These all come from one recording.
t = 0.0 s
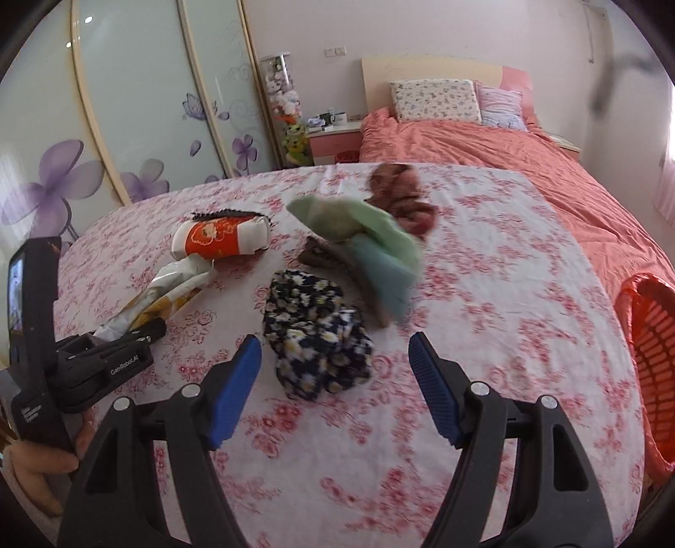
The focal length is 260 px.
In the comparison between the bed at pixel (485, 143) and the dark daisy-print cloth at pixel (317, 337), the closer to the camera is the dark daisy-print cloth.
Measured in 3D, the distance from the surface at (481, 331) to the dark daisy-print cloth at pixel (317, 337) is twelve centimetres.
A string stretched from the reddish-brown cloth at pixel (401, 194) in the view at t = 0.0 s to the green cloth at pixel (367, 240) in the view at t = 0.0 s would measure seven centimetres.
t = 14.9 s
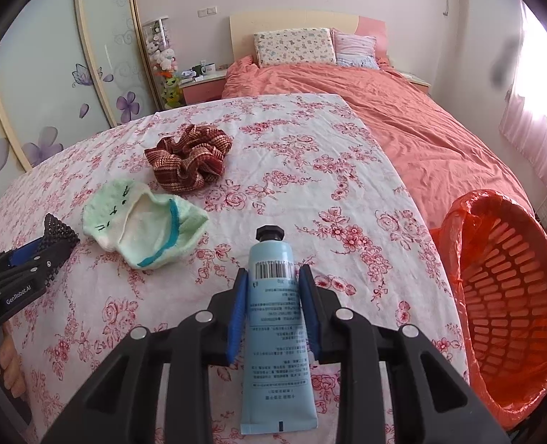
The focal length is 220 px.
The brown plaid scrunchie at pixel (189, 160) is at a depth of sixteen centimetres.
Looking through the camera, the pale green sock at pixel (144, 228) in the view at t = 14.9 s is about sixteen centimetres away.
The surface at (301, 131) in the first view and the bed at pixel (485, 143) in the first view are one hundred forty centimetres apart.
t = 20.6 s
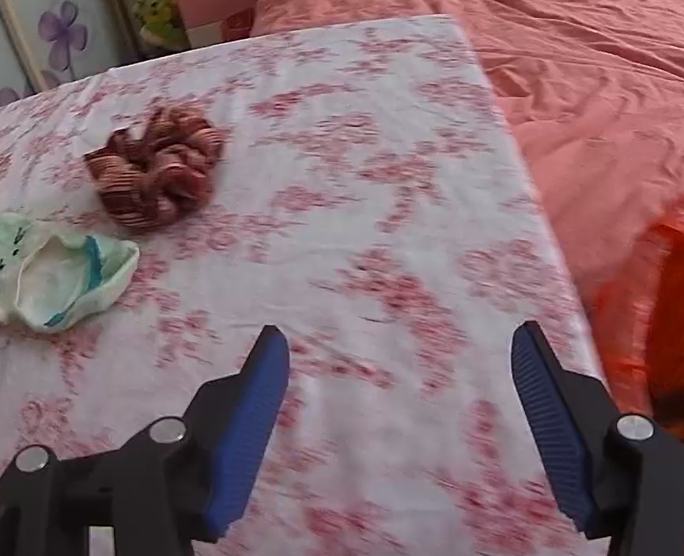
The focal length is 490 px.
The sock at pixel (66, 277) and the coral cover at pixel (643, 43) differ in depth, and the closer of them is the sock.
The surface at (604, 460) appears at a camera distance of seven centimetres.
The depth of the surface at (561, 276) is nineteen centimetres.
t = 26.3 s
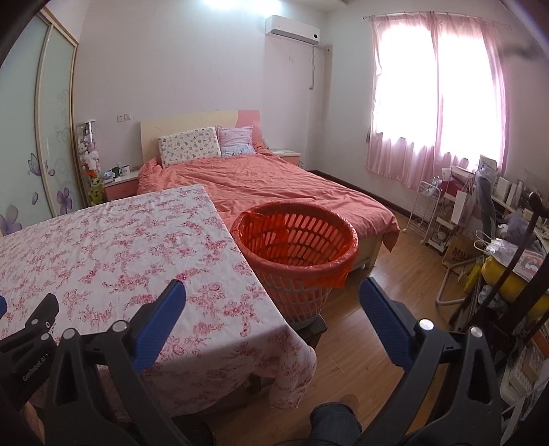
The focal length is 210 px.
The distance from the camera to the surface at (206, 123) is two hundred seventeen centimetres.
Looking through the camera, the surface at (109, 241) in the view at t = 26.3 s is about thirty-six centimetres away.
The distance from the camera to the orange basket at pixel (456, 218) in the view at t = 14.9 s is sixteen centimetres.
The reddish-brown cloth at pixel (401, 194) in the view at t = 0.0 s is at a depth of twenty-one centimetres.
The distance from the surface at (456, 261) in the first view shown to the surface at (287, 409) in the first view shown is eighteen centimetres.
